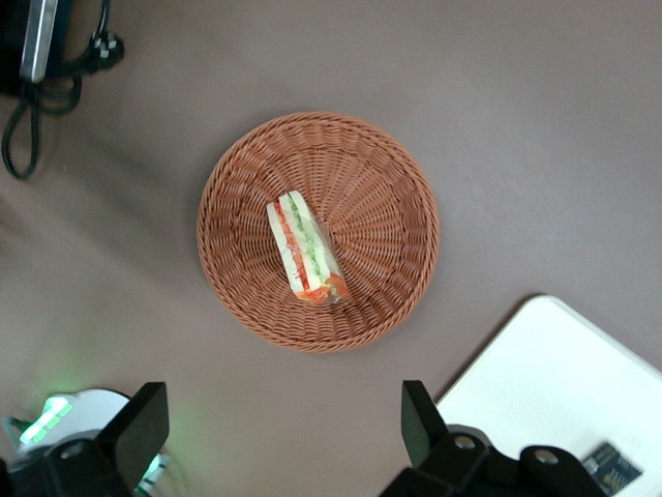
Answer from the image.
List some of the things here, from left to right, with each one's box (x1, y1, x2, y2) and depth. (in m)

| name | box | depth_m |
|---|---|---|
| brown wicker basket | [198, 112, 439, 352] | 0.513 |
| wrapped sandwich | [267, 191, 348, 303] | 0.425 |
| white board | [438, 296, 662, 497] | 0.569 |

